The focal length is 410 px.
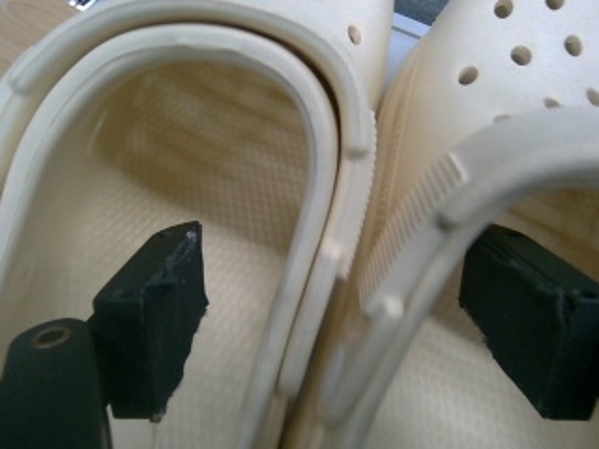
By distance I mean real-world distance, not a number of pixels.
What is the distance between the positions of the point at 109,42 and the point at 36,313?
0.263 feet

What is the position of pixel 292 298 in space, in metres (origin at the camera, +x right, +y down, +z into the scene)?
(-0.001, 0.017, 0.091)

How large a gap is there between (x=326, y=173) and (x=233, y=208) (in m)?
0.067

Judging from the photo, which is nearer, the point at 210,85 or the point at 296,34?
the point at 296,34

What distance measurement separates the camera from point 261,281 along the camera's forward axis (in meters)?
0.132

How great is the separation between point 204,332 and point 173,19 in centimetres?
8.7

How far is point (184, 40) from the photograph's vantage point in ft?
0.271

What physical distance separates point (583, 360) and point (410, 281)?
1.19 inches

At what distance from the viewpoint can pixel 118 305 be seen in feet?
0.211

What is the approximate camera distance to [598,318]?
0.064 meters

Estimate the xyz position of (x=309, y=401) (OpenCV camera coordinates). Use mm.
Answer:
(3, 45, 103)

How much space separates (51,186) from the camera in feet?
0.350

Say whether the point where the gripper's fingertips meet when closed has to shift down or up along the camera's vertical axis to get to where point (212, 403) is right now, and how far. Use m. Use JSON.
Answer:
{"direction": "down", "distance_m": 0.047}

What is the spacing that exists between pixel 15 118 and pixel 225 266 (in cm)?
7.0

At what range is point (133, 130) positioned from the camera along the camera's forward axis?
0.151m

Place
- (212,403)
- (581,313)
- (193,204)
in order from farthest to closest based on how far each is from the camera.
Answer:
(193,204)
(212,403)
(581,313)

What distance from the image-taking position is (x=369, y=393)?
92mm

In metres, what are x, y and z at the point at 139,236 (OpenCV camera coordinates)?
(-0.054, 0.004, 0.138)

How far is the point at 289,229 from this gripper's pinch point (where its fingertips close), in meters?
0.031

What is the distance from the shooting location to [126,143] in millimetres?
149

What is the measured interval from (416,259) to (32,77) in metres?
0.089

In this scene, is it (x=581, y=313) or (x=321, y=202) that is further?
(x=321, y=202)

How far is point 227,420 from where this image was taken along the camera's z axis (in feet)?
0.390

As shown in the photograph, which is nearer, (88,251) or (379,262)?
(379,262)

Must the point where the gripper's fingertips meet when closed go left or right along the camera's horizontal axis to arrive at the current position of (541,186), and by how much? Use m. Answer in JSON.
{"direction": "right", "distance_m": 0.032}

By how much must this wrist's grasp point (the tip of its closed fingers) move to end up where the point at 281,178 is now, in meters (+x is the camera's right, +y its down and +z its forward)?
(-0.015, -0.023, 0.037)

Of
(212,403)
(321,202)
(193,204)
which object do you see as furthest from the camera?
(193,204)
